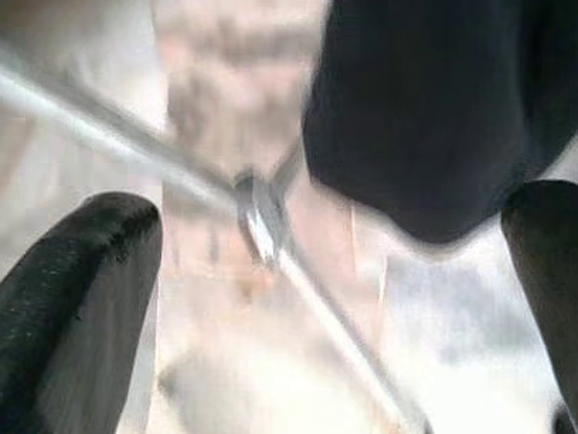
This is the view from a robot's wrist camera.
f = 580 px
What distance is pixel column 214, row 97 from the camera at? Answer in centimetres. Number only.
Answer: 85.8
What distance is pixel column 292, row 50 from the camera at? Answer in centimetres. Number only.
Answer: 82.3
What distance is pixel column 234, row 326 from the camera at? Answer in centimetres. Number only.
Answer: 75.5
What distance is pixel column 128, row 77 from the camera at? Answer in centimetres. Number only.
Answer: 93.0
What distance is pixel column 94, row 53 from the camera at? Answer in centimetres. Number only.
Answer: 97.3
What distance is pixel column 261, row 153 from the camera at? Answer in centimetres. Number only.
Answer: 80.3
